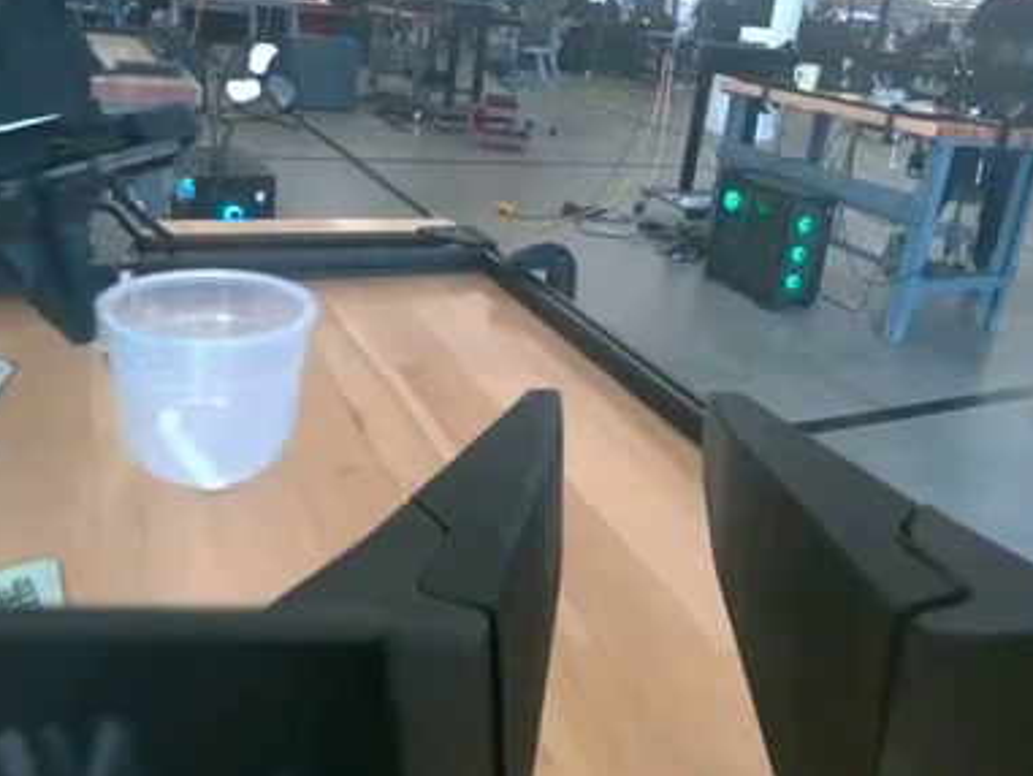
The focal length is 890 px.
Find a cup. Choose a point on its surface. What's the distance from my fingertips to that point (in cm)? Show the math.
Where the fingertips would meet: pixel (625, 447), depth ≈ 10.9 cm
Cup: pixel (226, 438), depth ≈ 42.3 cm
Ahead = object depth − fingertip depth = 42.3 − 10.9 = 31.4 cm
Right of the fingertips ≈ -16.1 cm
Down from the fingertips ≈ 4.9 cm
Straight-line distance = √(ahead² + right² + down²) = √(31.4² + (-16.1)² + 4.9²) = 35.6 cm
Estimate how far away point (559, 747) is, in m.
0.312
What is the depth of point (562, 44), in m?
5.262
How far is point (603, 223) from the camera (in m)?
4.244
